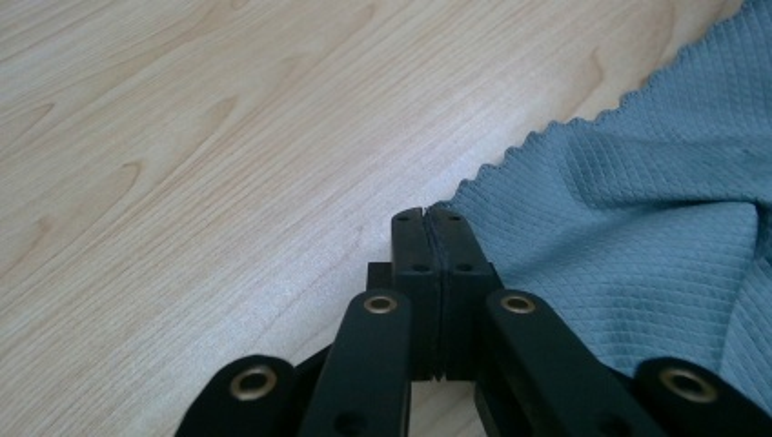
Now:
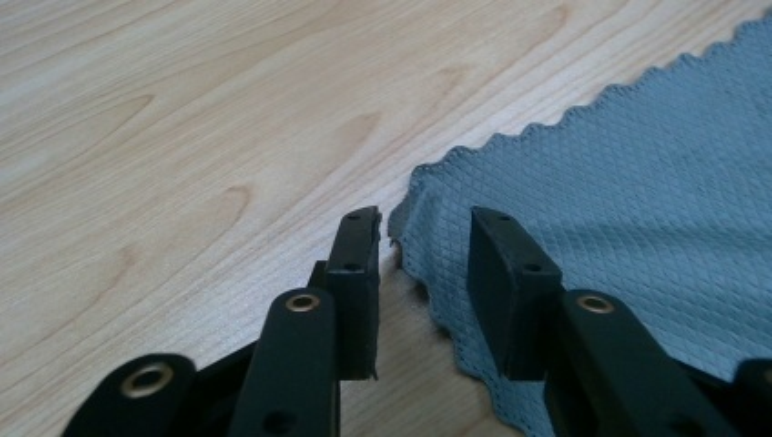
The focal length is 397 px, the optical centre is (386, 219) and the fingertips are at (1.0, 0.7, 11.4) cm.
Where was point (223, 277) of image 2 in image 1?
[122, 227]
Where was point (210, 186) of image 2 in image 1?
[108, 165]
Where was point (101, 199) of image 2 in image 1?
[16, 187]
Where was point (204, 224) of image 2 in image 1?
[105, 193]
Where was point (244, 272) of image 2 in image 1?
[139, 221]
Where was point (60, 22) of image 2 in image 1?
out of view
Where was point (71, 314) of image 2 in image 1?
[0, 273]
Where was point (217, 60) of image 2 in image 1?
[107, 71]
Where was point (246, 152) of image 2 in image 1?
[136, 136]
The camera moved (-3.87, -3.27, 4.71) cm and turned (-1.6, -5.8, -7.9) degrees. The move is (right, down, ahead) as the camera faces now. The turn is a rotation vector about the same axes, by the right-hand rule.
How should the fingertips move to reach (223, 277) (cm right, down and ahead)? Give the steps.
Match in image 1: (122, 227)
Lens distortion: small
With the camera's turn undone = (122, 227) rotated by (1.6, 5.8, 7.9) degrees = (178, 184)
Parallax in y = 184 − 277 = -93 px
Pixels from centre = 184 − 219 = -35 px
Depth = (focal length × move down − pixels from centre × move ahead) ÷ parallax = (397 × (-3.27) − (-35) × 4.71) ÷ (-93) = (-1298.19 − (-164.85)) ÷ (-93) = -1133.34 ÷ (-93) = 12.2 cm
Right of the camera = (x − centre x) × depth ÷ focal length = (223 − 386) × 12.2 ÷ 397 = -5.0 cm
Down from the camera = (y − centre y) × depth ÷ focal length = (277 − 219) × 12.2 ÷ 397 = 1.8 cm
From the fingertips = (right, down, depth) − fingertips = (-5.0, 1.8, 12.2) − (1.0, 0.7, 11.4) = (-6.0, 1.1, 0.8) cm
Between the fingers? no
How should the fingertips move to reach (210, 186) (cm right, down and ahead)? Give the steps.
Match in image 1: (108, 165)
Lens distortion: small
With the camera's turn undone = (108, 165) rotated by (1.6, 5.8, 7.9) degrees = (173, 124)
Parallax in y = 124 − 186 = -62 px
Pixels from centre = 124 − 219 = -95 px
Depth = (focal length × move down − pixels from centre × move ahead) ÷ parallax = (397 × (-3.27) − (-95) × 4.71) ÷ (-62) = (-1298.19 − (-447.45)) ÷ (-62) = -850.74 ÷ (-62) = 13.7 cm
Right of the camera = (x − centre x) × depth ÷ focal length = (210 − 386) × 13.7 ÷ 397 = -6.1 cm
Down from the camera = (y − centre y) × depth ÷ focal length = (186 − 219) × 13.7 ÷ 397 = -1.1 cm
From the fingertips = (right, down, depth) − fingertips = (-6.1, -1.1, 13.7) − (1.0, 0.7, 11.4) = (-7.1, -1.8, 2.3) cm
Between the fingers? no
